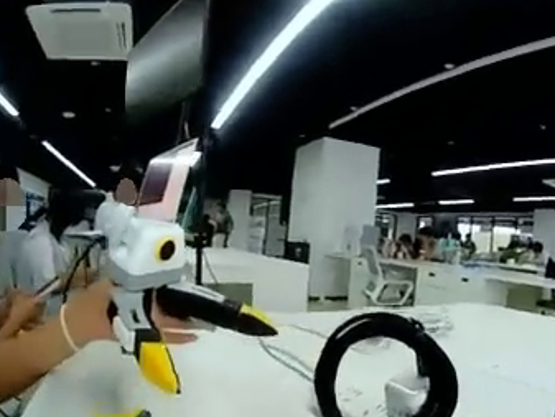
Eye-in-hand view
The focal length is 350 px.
Operator: distance camera pixel (310,71)
Give it in feet. Answer in a sentence.
Robot: In this image, the depth of pixel (310,71) is roughly 12.0 feet.
Operator: From where the camera stands, is pixel (269,55) or pixel (448,198) closer? Answer in a sentence.
Robot: Of pixel (448,198) and pixel (269,55), the one nearer the lens is pixel (269,55).
Operator: What is the direct line distance between pixel (302,388) and pixel (405,264)? Give it in feet. Answer in a sentence.
Robot: distance from pixel (302,388) to pixel (405,264) is roughly 10.5 feet
Operator: Need the camera-distance difference: pixel (328,317) minus pixel (308,373). Give it in feet. Answer in a sentence.
Robot: In this image, pixel (328,317) is behind pixel (308,373) by roughly 1.2 feet.
